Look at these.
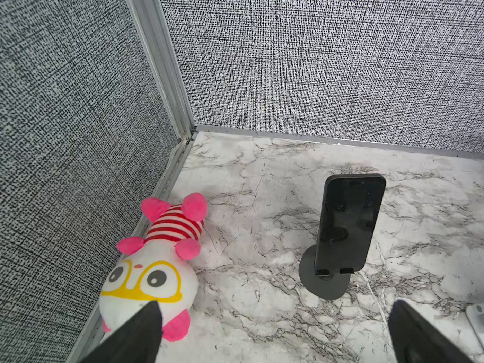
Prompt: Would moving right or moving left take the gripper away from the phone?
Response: left

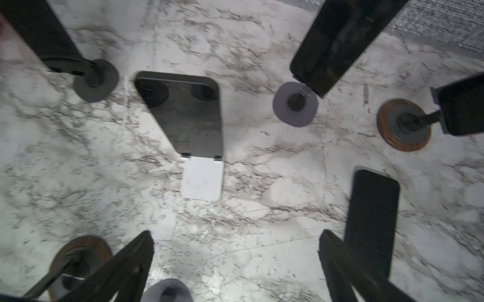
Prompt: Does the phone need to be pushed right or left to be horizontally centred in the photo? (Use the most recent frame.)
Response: left

